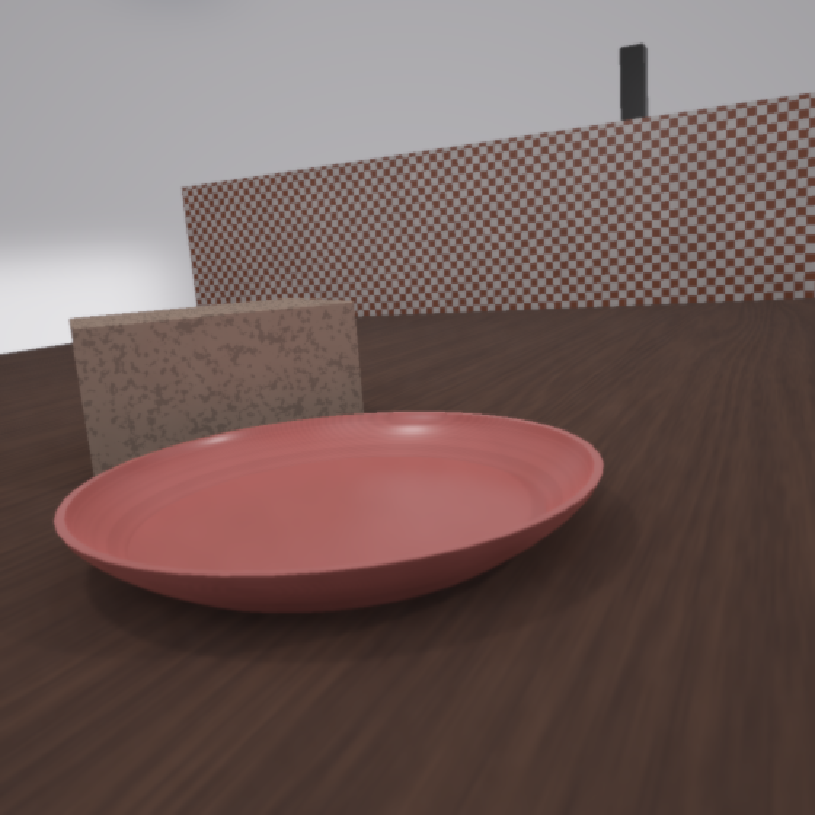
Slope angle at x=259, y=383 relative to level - 90°
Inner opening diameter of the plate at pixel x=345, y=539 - 0.17m
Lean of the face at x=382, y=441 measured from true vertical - 50°
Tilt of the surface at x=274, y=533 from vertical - 90°
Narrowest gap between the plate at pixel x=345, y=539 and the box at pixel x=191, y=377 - 0.02m
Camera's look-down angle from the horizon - 11°
